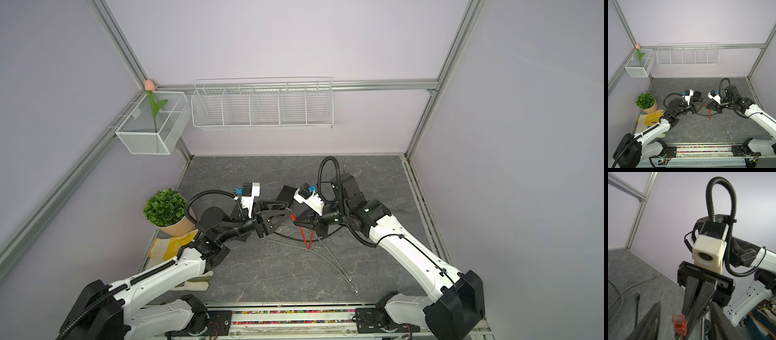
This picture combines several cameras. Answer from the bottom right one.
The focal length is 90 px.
Input: vertical offset of the plug seen at column 679, row 324 from the tool axis in the tool frame in cm? Count up as positive.
Output: -1.2
Input: what sideways move puts the gripper in line with the plug seen at column 679, row 324 in cm? Use signs: + is right.
Output: -0.4
